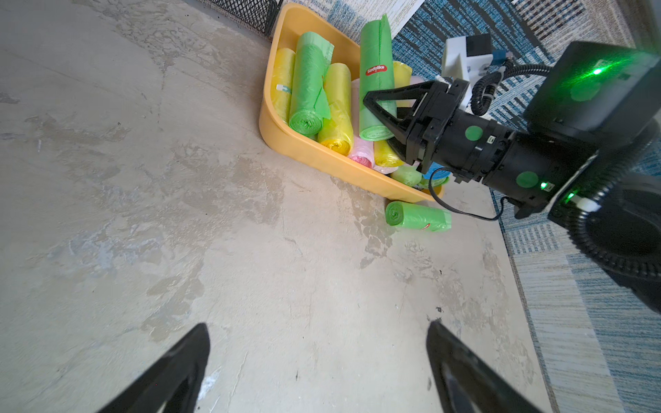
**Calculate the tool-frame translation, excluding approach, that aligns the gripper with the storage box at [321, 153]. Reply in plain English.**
The gripper is lined up with the storage box at [321, 153] once it moves 0.002 m right and 0.004 m up.

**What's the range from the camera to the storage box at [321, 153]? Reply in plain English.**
The z-distance from the camera to the storage box at [321, 153] is 0.297 m.

